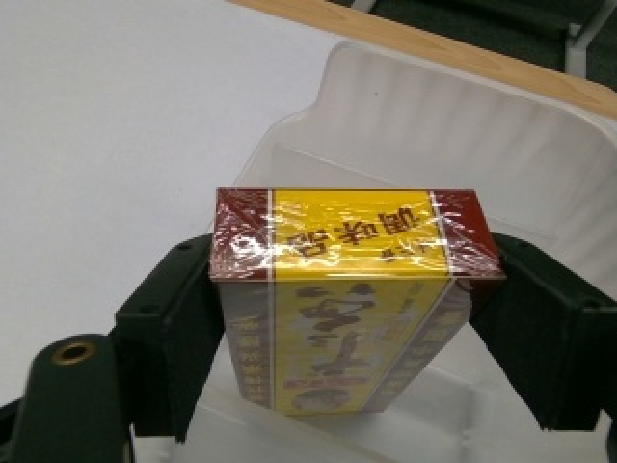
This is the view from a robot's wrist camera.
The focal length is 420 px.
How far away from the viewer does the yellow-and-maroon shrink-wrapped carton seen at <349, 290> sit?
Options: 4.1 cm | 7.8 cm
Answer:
7.8 cm
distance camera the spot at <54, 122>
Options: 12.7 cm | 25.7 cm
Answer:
25.7 cm
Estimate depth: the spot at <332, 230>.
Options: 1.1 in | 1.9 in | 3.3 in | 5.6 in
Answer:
3.3 in
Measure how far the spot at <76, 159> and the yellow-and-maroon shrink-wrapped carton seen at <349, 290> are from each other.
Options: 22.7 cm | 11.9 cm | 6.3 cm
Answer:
22.7 cm
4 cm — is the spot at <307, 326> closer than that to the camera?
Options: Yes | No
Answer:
No
